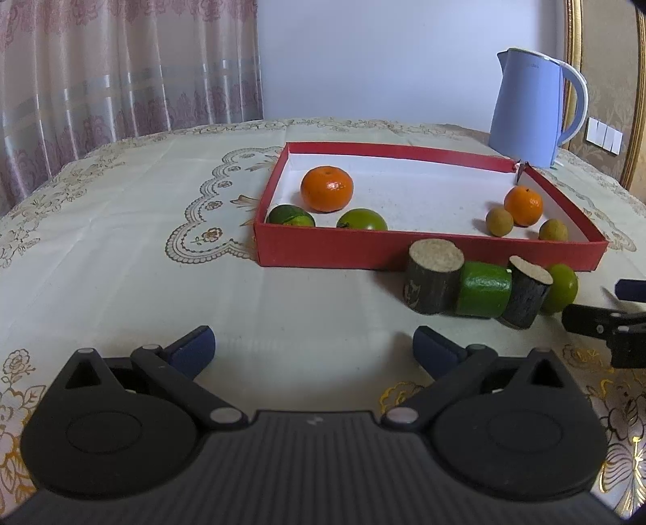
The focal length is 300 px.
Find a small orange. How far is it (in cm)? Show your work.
Location: (326, 186)
Endpoints: (300, 189), (353, 189)
Size in the image = 353 - 300 = 53 px
Actual size ≈ 4.5 cm
Depth = focal length · actual size / size in the image = 300 · 4.5 / 53 = 25.5 cm
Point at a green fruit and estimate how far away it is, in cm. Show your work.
Location: (359, 217)
Endpoints: (340, 217), (384, 220)
Size in the image = √((384 - 340)² + (220 - 217)²) = 44 px
Actual size ≈ 3.0 cm
Depth = focal length · actual size / size in the image = 300 · 3.0 / 44 = 20.5 cm
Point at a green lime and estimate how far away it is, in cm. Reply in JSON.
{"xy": [561, 294], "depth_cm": 15.0}
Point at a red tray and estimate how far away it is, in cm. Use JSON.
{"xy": [445, 190], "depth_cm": 30.9}
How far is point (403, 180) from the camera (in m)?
0.322
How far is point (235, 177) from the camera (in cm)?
33.6
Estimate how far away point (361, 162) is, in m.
0.336
